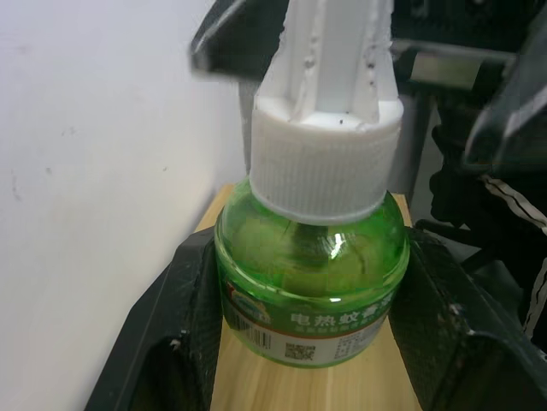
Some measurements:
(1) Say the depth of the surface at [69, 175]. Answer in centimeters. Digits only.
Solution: 27.6
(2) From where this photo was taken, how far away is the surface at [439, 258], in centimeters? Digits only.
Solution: 7.0
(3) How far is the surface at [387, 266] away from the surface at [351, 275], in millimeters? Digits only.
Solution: 8
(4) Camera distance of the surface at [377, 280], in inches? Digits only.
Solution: 2.6
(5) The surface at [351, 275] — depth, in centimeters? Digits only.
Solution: 6.3
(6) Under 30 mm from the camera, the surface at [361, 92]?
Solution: No.
